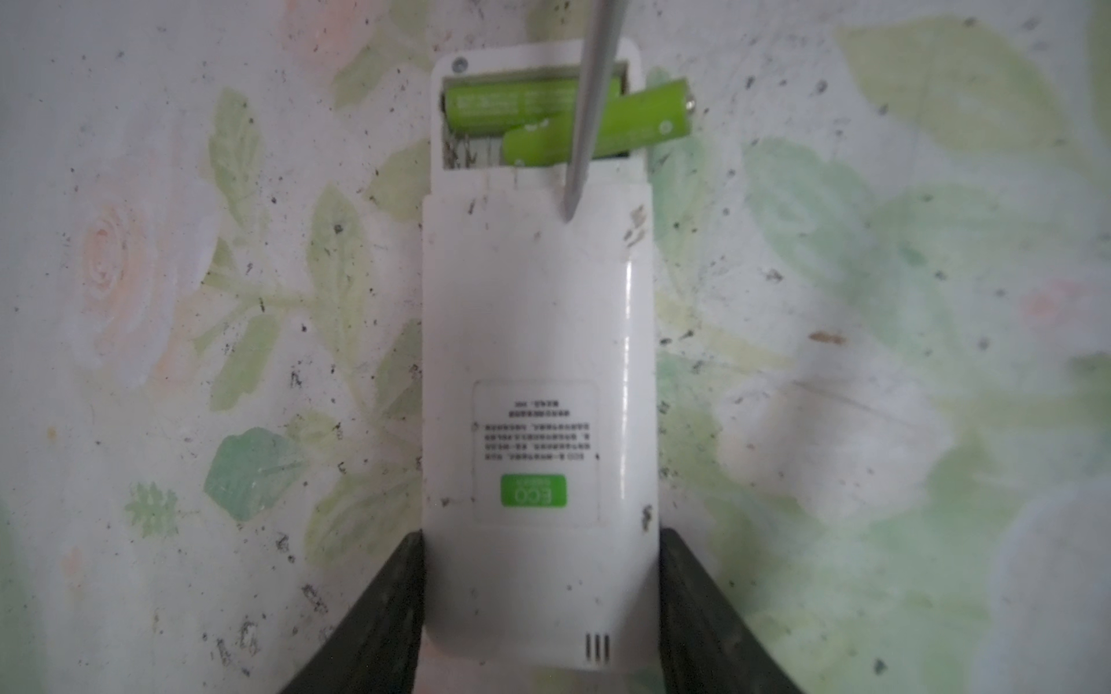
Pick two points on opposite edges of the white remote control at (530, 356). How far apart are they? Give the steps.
Real size ≈ 5.4 cm
Edge pixels: (423, 356), (656, 356)
Size in the image = 656 - 423 = 233 px
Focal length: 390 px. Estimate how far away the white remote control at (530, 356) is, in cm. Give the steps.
Distance from the camera = focal length × real size / size in the image = 390 × 5.4 / 233 = 9.0 cm
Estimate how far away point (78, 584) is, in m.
0.180
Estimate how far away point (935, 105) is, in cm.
8.3
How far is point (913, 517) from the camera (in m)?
0.082
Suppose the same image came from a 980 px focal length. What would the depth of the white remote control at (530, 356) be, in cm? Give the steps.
Distance from the camera = focal length × real size / size in the image = 980 × 5.4 / 233 = 22.7 cm
